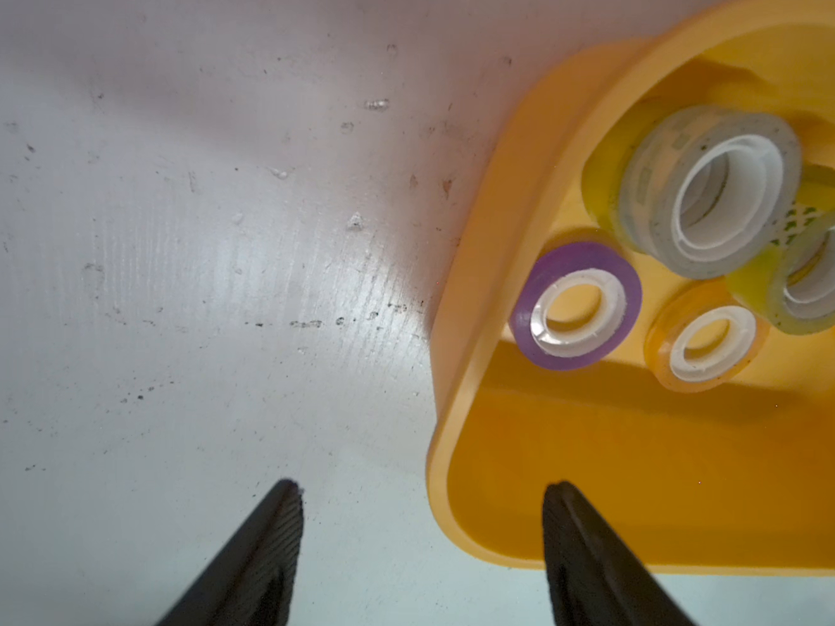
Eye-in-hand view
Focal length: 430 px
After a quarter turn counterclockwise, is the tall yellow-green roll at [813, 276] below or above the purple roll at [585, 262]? Above
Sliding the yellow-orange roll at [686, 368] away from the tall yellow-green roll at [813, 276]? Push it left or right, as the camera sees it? Left
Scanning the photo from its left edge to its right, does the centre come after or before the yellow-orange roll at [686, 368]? Before
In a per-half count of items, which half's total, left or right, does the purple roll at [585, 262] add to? Right
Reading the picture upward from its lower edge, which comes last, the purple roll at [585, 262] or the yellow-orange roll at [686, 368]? The purple roll
